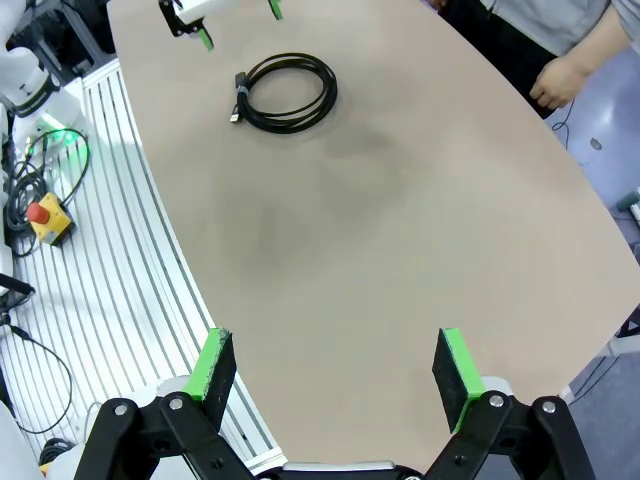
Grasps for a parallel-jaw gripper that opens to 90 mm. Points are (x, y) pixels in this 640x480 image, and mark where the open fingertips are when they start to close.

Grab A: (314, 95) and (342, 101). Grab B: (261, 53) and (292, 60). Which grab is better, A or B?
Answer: A

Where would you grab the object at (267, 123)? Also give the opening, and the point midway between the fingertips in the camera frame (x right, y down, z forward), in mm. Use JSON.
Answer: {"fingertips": [[228, 102], [256, 96]], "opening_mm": 44, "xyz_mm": [-123, -232, 520]}

